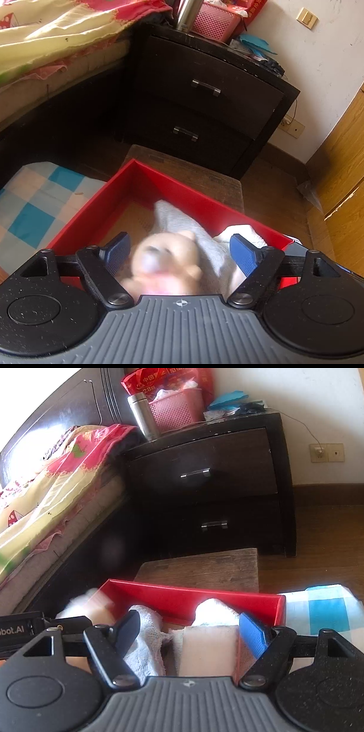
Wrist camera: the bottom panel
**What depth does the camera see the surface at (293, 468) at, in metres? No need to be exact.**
About 0.86 metres.

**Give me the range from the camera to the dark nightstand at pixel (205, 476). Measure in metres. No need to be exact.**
About 0.62 metres.

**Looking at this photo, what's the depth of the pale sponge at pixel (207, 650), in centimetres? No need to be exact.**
About 20 centimetres.

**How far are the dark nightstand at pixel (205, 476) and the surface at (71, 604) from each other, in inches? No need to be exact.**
About 20 inches.

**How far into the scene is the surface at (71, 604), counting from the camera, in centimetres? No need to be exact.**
About 50 centimetres.

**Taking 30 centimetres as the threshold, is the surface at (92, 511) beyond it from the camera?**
Yes.

